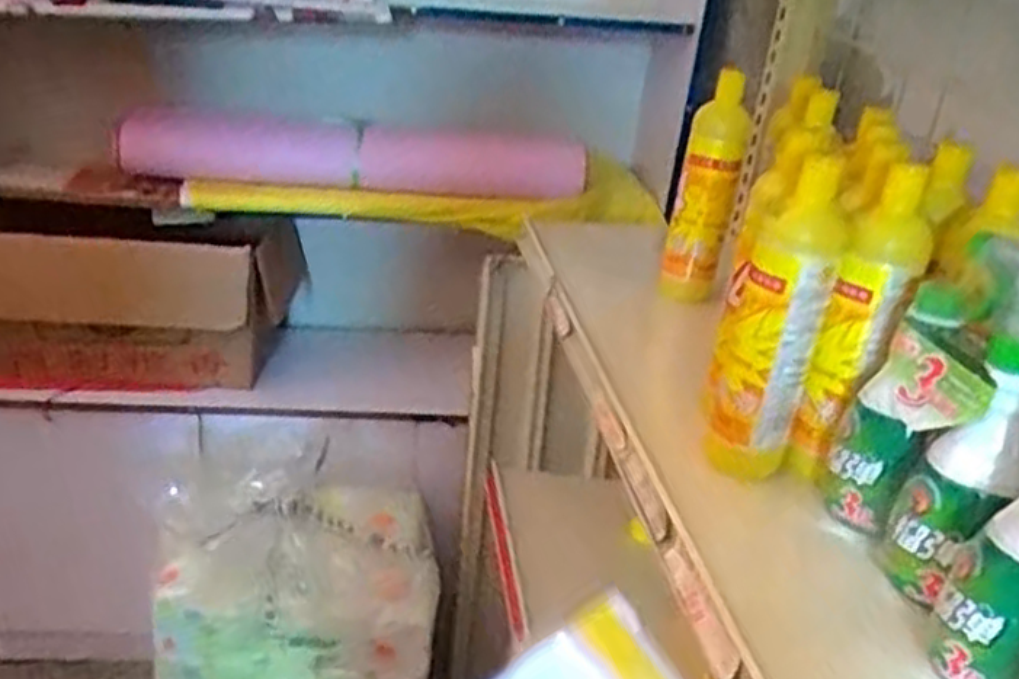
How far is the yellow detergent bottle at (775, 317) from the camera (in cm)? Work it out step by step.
Edges: (822, 154), (727, 475)
Actual size ≈ 23.0 cm
Size in pixels = √((822 - 727)² + (475 - 154)²) = 335 px
Focal length ≈ 980 px
Depth = focal length · actual size / size in pixels = 980 · 23.0 / 335 = 67.3 cm
